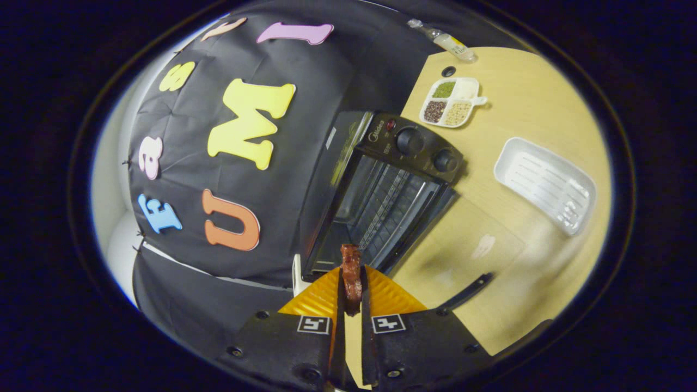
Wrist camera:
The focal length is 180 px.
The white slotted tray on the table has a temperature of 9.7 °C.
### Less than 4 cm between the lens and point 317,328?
no

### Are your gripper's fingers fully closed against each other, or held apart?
They are held slightly apart, with a reddish-brown object between their tips.

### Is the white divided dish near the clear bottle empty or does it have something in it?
It has something in it, with different contents in its compartments.

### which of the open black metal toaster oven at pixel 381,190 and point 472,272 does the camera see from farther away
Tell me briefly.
The open black metal toaster oven at pixel 381,190 lies farther out.

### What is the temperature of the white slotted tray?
The white slotted tray is at 9.7 °C.

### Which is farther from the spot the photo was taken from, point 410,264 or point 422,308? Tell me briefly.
Point 410,264 sits farther back.

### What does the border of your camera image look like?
Dark and rounded, like a fisheye view

